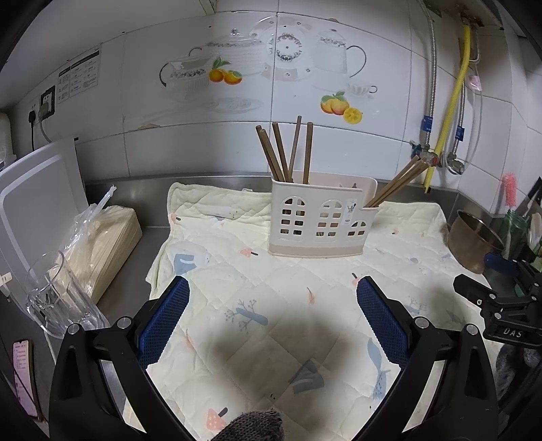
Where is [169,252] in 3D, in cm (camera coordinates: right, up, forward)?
(-18.5, -5.9, 33.7)

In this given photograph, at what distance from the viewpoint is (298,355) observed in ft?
0.714

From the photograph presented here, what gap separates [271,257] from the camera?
14.75 inches

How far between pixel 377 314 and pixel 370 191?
33.5cm

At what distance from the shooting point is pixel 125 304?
0.833 feet

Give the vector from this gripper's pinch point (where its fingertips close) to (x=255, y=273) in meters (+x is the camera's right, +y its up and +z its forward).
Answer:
(-0.029, -0.055, 0.207)

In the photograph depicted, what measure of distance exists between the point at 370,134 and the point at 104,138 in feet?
2.055

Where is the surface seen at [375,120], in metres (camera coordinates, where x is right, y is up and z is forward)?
(0.234, 0.225, 0.396)

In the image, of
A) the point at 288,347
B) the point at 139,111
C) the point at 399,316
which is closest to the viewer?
the point at 399,316

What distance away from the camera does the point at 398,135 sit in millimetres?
416

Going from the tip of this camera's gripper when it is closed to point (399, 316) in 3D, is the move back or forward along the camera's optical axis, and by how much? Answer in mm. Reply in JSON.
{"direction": "back", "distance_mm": 62}

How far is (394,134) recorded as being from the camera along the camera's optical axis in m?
0.415

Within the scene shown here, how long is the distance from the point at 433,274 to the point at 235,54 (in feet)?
1.961

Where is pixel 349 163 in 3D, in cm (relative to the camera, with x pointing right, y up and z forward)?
(17.5, 12.8, 44.7)

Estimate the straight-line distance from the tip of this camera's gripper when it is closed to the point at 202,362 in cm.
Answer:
17.2

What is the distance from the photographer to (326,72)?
0.338m

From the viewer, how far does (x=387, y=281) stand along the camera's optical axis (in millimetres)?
328

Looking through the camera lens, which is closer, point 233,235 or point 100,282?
point 100,282

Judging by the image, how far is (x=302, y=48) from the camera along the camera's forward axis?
0.308 m

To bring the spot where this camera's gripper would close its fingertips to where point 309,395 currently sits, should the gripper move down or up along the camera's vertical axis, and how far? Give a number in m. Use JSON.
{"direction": "down", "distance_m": 0.161}

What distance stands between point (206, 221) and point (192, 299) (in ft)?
0.609

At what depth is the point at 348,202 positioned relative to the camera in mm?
325

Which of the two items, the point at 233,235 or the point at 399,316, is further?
the point at 233,235

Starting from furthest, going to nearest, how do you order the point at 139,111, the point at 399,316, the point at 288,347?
the point at 139,111 > the point at 288,347 > the point at 399,316

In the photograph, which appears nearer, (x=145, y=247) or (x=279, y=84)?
(x=279, y=84)

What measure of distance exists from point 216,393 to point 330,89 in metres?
0.529

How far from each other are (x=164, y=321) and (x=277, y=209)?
0.274 meters
